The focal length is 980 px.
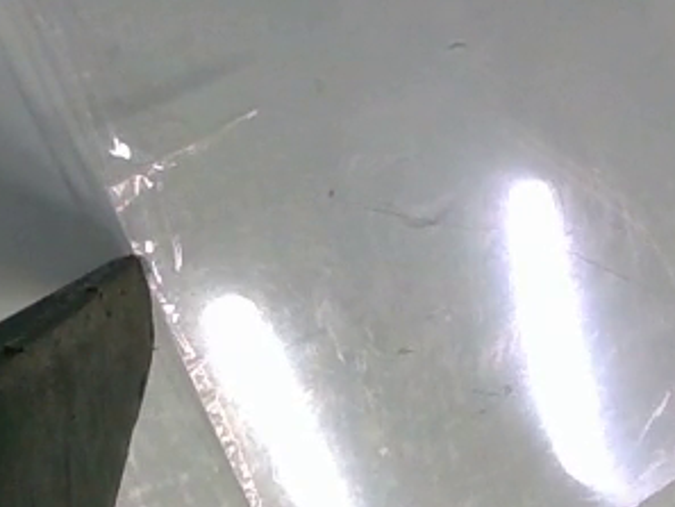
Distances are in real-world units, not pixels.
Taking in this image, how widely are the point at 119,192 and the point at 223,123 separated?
0.02 meters

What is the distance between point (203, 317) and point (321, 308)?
22 mm

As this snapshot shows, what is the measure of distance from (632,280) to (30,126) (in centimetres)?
13.4

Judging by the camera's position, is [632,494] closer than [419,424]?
No

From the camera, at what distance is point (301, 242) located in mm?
167

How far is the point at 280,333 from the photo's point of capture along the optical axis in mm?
175

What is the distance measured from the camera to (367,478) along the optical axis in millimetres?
203

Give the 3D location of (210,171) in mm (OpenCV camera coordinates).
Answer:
(-19, -13, 153)

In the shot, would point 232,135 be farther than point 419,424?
No

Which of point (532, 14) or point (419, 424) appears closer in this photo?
point (532, 14)

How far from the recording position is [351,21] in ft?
0.50

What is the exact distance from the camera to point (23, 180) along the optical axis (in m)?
0.14

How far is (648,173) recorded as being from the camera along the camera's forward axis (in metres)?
0.20

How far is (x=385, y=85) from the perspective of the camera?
16.0 centimetres

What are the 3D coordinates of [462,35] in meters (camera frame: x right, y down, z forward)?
(0.021, -0.037, 0.162)

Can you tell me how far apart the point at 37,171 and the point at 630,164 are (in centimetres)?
11.6

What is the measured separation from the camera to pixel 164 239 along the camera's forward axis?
0.15 metres

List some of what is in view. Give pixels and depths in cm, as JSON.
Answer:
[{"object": "sheet", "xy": [453, 355], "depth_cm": 19.7}]
